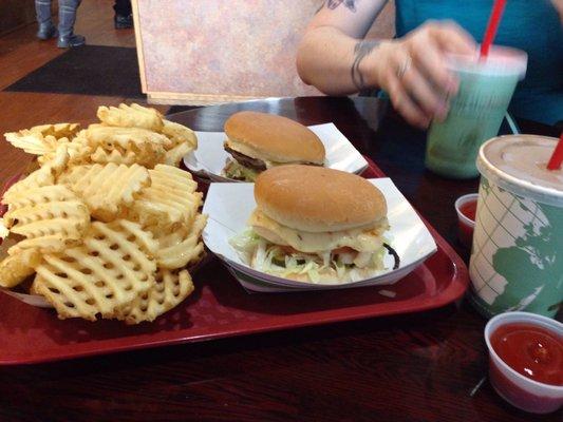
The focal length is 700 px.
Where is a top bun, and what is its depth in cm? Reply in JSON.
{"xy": [318, 198], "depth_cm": 54.3}
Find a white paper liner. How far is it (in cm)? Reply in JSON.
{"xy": [243, 204], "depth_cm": 62.7}
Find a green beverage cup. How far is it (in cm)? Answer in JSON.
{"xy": [473, 110], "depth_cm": 63.6}
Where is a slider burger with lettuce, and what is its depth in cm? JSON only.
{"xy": [316, 226], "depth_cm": 54.2}
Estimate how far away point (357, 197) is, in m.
0.553
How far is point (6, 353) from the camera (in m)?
0.461
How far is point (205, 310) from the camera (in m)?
0.513
